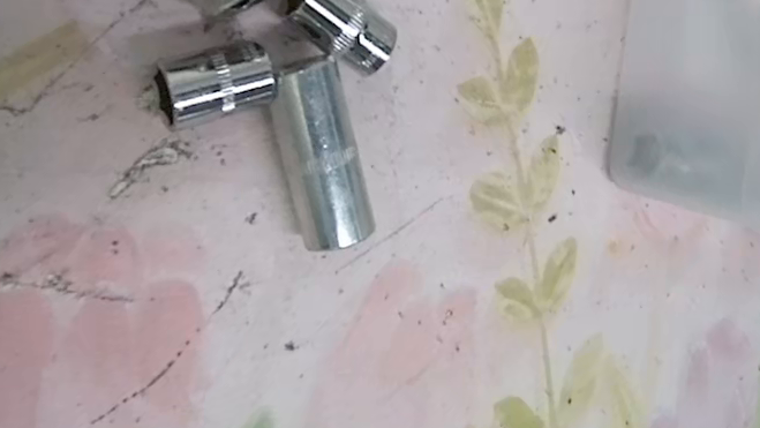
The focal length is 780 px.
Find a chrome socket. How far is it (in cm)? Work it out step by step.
Position in the image: (220, 81)
Endpoints: (158, 98), (274, 68)
Apparent span = sqrt((274 - 158)^2 + (98 - 68)^2) = 120 px
Real span ≈ 2.8 cm
Distance from the camera = focal length * real span / apparent span = 780 * 2.8 / 120 = 18.2 cm
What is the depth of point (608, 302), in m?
0.287
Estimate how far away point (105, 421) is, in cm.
18.7
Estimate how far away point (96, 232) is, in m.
0.185
